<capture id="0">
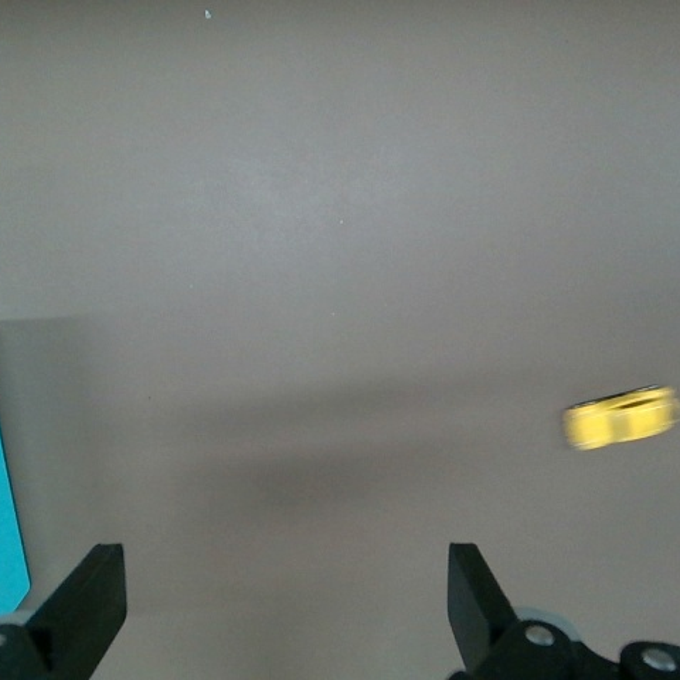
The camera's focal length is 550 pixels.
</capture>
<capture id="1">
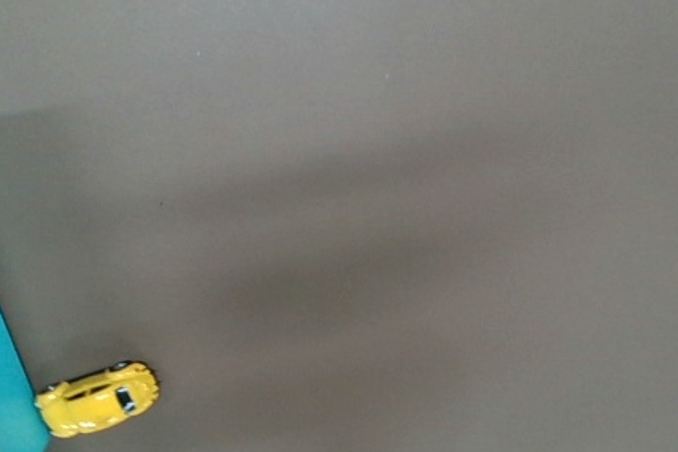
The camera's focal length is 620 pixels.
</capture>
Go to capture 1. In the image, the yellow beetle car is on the left.
